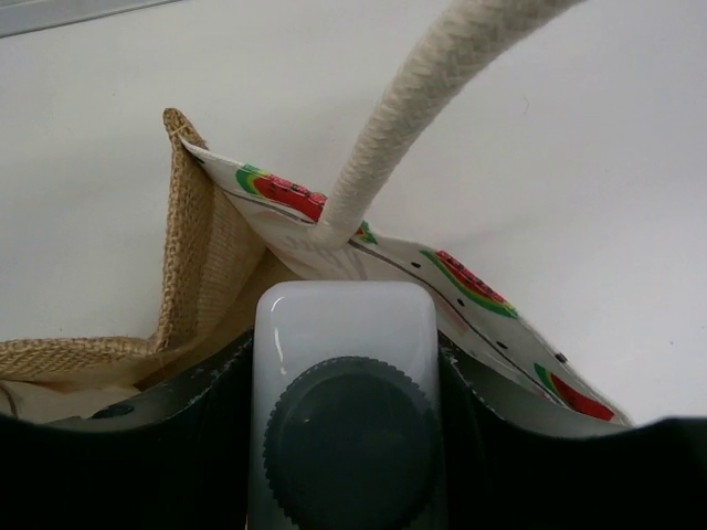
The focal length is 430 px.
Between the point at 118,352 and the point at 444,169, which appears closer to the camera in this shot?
the point at 118,352

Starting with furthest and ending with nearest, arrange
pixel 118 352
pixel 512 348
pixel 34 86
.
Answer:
pixel 34 86 → pixel 512 348 → pixel 118 352

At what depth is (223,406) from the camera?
0.090m

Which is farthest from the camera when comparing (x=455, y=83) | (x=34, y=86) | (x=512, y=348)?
(x=34, y=86)

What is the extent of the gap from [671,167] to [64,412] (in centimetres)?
39.4

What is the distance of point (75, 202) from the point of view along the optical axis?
0.885 feet

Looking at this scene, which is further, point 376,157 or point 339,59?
point 339,59

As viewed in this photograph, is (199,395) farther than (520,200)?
No

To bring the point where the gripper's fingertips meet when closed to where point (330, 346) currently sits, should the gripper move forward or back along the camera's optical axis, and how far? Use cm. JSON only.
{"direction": "back", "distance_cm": 4.5}

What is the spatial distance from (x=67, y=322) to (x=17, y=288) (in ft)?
0.123

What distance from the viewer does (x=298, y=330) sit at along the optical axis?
0.104 metres

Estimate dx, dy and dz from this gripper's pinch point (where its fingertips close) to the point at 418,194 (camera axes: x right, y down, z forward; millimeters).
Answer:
(47, -70, 143)

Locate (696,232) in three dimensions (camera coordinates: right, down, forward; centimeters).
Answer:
(24.4, -2.6, 30.4)

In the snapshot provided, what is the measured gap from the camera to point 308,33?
314 mm

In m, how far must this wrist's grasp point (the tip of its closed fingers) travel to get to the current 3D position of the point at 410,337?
0.047

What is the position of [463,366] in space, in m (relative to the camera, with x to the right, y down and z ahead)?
(0.026, 0.023, 0.102)

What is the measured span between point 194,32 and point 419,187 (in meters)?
0.195

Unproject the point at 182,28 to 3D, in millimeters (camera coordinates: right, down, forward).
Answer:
(-122, -172, 306)

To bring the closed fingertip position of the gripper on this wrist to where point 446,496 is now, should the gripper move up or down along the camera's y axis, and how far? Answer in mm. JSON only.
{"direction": "down", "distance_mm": 32}

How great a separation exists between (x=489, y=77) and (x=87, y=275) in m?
0.305

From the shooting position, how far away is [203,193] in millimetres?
130

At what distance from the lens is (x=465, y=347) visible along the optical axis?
16.4 cm

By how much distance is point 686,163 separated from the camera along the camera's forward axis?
31.6 cm

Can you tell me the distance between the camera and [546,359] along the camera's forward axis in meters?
0.122

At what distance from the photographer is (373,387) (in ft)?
0.280

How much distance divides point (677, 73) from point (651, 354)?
223 mm

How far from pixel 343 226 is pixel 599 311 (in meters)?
0.239
